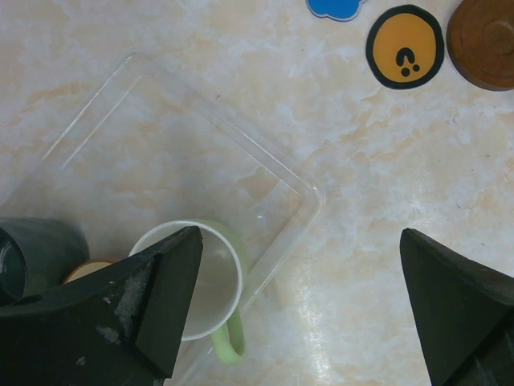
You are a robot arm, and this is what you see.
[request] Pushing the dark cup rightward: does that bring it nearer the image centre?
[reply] yes
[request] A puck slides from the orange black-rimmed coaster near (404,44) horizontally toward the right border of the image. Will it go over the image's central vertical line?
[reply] no
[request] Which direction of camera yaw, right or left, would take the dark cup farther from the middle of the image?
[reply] right
